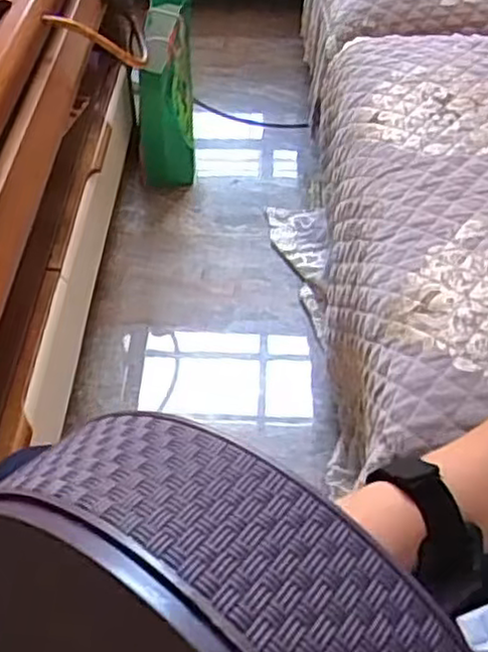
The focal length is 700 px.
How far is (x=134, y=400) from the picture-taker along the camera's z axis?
3.929ft

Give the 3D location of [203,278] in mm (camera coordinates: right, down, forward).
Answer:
(-77, -94, 1340)

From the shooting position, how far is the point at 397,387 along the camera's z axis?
736 mm

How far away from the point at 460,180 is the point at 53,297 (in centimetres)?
56.1

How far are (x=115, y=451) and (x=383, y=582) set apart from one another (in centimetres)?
8.8

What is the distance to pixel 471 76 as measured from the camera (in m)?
1.03

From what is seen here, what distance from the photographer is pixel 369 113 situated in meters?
1.01

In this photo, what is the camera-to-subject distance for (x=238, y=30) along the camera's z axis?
2.22 meters

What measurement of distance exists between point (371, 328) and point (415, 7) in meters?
0.74

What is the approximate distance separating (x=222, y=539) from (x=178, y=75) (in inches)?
55.28

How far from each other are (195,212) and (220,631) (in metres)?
1.35

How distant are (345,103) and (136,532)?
97.8 centimetres

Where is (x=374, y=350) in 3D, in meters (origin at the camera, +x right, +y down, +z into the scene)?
(0.146, 0.024, 0.799)

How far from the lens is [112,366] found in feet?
4.01

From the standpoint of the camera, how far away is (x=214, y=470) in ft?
0.71

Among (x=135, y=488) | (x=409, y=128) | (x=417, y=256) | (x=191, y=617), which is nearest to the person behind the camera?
(x=191, y=617)

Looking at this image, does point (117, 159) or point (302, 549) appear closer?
point (302, 549)

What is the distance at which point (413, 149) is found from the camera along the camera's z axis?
92.5cm

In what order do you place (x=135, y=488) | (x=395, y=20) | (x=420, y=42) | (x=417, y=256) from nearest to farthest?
(x=135, y=488) → (x=417, y=256) → (x=420, y=42) → (x=395, y=20)

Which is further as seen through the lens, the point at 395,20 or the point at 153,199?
the point at 153,199

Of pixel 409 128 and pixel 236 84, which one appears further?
pixel 236 84

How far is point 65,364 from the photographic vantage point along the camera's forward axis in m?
1.12

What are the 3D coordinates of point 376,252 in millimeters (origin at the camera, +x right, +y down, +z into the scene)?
(161, -91, 850)
